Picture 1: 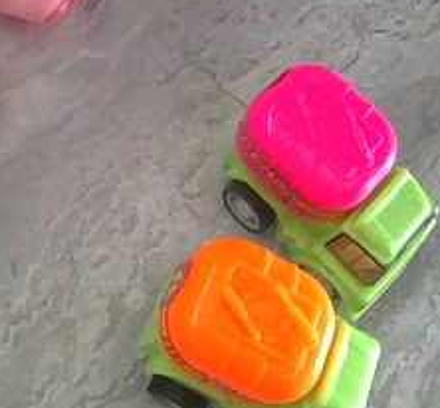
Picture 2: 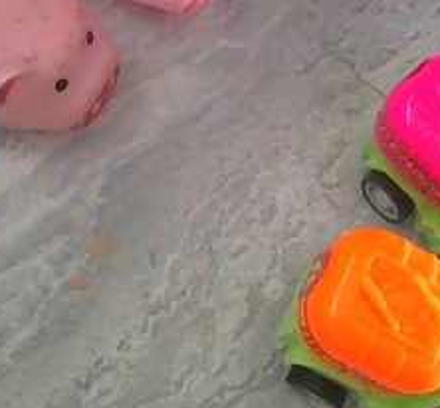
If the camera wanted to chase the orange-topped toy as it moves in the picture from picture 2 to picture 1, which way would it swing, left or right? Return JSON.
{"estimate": "left"}

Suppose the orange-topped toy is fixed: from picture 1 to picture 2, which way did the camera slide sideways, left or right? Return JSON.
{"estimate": "left"}

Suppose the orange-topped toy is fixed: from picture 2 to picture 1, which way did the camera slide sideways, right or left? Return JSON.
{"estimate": "right"}

